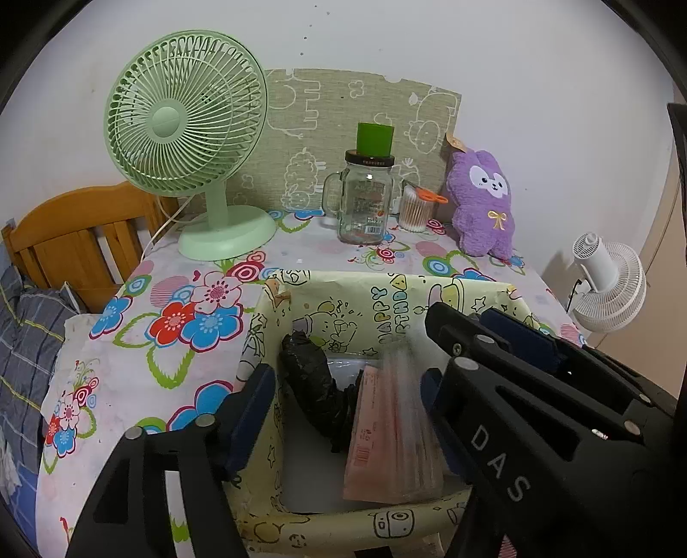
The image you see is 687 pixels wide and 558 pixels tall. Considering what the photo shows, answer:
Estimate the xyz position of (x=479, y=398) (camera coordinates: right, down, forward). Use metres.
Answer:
(0.032, 0.024, 0.055)

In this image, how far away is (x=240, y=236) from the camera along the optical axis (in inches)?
14.58

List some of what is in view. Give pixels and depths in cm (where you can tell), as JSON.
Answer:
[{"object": "clear-and-pink packet", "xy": [390, 434]}, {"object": "wooden chair", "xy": [81, 231]}, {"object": "purple plush rabbit", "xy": [482, 206], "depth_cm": 39.4}, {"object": "green desk fan", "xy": [188, 142], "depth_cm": 21.0}, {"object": "swab holder", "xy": [414, 210], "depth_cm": 44.4}, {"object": "white fan", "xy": [606, 287]}]

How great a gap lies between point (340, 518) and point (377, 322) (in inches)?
5.59

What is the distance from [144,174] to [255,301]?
216 mm

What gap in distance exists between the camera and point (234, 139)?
0.237 metres

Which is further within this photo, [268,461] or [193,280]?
[193,280]

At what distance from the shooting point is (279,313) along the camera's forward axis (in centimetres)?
17.2

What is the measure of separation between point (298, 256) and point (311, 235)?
0.068m

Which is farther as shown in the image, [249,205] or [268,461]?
[249,205]

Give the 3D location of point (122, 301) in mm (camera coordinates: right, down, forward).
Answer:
(-310, 2, 269)

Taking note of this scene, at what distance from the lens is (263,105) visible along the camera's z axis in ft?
0.731

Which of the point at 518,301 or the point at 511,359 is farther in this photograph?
the point at 518,301

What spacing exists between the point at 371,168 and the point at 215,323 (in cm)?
28.3

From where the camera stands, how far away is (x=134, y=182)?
23.3cm

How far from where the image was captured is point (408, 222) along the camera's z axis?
46.4cm

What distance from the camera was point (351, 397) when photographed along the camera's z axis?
171 mm

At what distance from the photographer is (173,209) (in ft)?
1.438
